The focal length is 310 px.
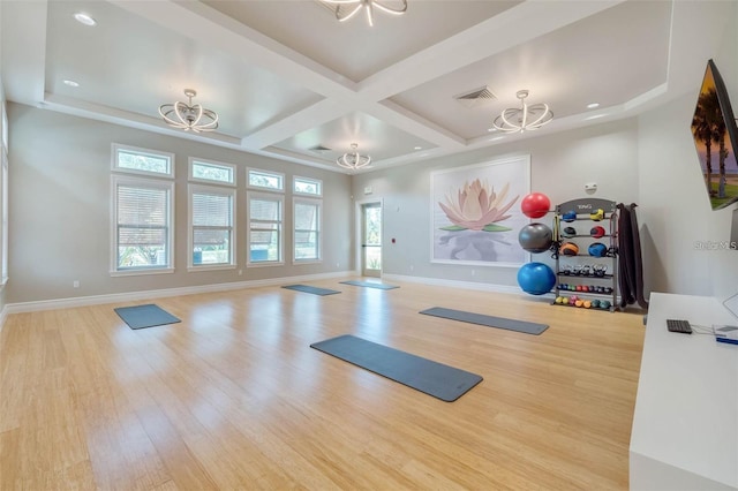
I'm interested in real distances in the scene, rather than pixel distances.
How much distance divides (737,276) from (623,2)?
261cm

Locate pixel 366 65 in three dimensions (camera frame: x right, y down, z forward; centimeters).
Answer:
(-4, -233, 399)

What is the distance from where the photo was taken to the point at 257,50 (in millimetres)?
3455

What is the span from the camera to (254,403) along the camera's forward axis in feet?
7.30

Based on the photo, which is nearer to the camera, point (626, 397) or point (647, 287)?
point (626, 397)

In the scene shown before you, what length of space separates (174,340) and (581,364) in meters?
4.28

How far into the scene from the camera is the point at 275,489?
1460 mm

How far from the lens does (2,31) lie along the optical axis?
3.15 metres

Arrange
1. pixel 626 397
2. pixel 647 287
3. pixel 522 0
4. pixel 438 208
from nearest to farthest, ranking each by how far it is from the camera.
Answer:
1. pixel 626 397
2. pixel 522 0
3. pixel 647 287
4. pixel 438 208

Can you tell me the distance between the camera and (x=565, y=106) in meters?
5.23

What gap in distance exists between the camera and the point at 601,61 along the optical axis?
3.89 m

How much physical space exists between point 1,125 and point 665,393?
6763 millimetres

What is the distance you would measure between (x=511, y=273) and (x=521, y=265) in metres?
0.32

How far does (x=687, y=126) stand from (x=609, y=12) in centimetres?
245

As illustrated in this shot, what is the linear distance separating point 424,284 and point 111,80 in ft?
23.6

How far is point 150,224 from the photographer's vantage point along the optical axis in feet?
20.2

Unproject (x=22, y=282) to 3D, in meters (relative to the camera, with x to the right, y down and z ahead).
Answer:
(-5.50, 0.59, 4.90)

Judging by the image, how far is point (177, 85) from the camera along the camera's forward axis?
4566 millimetres

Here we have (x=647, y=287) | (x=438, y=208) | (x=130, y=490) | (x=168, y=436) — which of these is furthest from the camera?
(x=438, y=208)

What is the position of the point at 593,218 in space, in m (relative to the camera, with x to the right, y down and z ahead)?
(3.78, -0.46, 5.21)

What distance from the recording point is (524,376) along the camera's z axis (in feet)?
8.67

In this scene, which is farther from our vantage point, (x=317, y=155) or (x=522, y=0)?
(x=317, y=155)
